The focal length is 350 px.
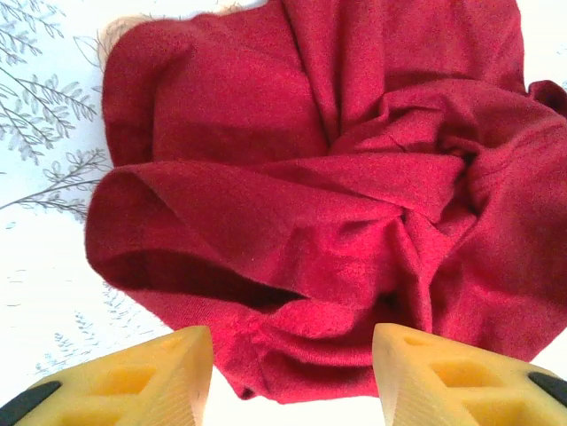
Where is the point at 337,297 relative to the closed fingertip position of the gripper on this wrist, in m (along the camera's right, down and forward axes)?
(0.021, 0.004, 0.063)

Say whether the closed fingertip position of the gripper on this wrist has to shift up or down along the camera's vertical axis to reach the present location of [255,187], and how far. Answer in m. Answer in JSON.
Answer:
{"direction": "up", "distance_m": 0.044}

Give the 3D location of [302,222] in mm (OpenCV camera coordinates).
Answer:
(6, 3, 136)

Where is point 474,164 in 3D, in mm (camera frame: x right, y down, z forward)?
(100, -26, 182)

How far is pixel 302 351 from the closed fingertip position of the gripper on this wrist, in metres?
0.071

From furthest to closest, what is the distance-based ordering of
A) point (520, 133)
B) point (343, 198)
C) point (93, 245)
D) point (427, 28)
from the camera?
point (427, 28)
point (520, 133)
point (343, 198)
point (93, 245)

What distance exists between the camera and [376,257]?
0.170m

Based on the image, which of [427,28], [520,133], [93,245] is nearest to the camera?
[93,245]

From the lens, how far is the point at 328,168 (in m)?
0.151

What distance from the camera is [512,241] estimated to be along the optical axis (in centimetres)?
22.7

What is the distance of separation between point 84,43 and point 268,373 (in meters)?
0.179

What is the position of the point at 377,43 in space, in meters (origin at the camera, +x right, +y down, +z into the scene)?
(0.054, -0.100, 0.201)

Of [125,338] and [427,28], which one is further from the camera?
[427,28]

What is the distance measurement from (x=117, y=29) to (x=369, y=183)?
14.7 cm

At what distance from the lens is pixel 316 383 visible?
159 millimetres

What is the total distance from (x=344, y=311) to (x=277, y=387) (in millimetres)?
45

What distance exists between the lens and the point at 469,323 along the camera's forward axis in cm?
23.9

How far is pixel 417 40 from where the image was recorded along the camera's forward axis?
0.811 ft

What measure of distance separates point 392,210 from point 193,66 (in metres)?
0.114

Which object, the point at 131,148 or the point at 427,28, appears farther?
the point at 427,28

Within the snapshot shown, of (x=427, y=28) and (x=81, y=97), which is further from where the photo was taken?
(x=427, y=28)

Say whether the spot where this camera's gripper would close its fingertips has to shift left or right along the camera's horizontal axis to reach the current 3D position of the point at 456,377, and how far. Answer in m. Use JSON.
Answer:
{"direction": "right", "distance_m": 0.034}

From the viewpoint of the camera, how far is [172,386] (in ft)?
0.214

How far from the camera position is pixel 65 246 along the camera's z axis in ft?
0.518

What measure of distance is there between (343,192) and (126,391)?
0.357 feet

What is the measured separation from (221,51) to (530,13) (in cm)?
34.0

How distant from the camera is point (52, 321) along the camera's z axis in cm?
15.5
